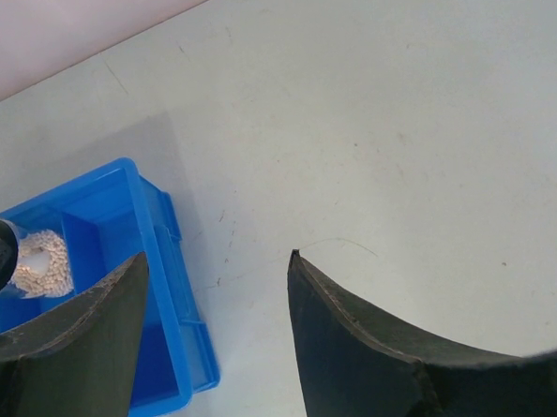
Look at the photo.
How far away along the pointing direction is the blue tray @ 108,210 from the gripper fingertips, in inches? Still 6.9 in.
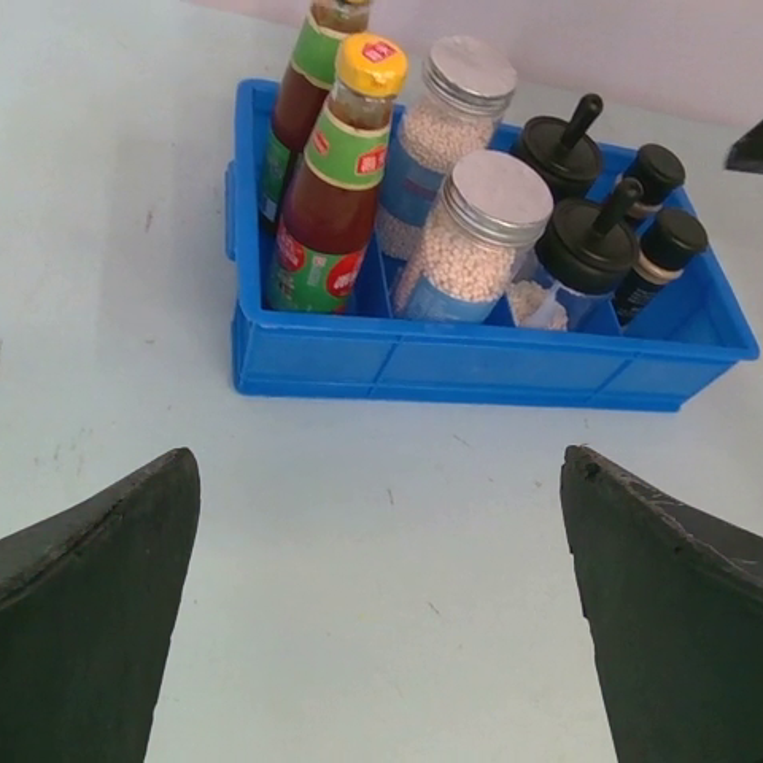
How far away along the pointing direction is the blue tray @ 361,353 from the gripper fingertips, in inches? Still 7.3 in.
